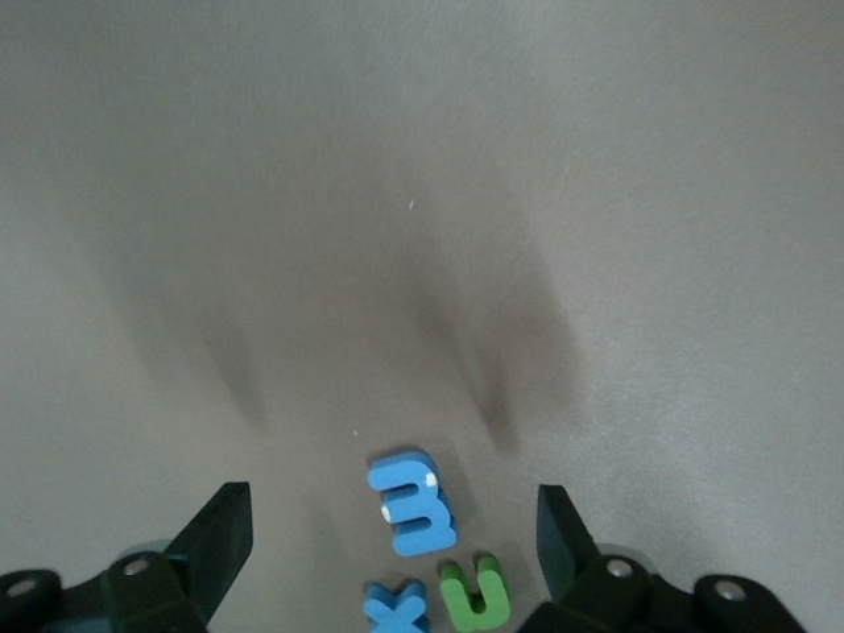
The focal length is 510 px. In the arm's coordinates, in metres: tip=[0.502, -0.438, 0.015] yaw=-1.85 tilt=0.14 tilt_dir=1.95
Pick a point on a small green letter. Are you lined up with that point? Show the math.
Small green letter: pixel (484, 612)
Spot straight below the gripper: (403, 485)
Gap right in the image ≈ 0.029 m
Gap up in the image ≈ -0.050 m
Image right, in the arm's axes = (cos(yaw), sin(yaw)) = (cos(-1.85), sin(-1.85)) = (-0.276, -0.961)
Image up, in the arm's axes = (-sin(yaw), cos(yaw)) = (0.961, -0.276)
Move = gap right × image right + gap up × image up = 0.029 × (-0.276, -0.961) + (-0.050) × (0.961, -0.276) = (-0.056, -0.014) m
Target = tip + move = (0.502, -0.438) + (-0.056, -0.014) = (0.446, -0.452) m
Length of the move = √((-0.056)² + (-0.014)²) = 0.058 m
Lined up (within 0.02 m)? 0.058 ≥ 0.02, so no
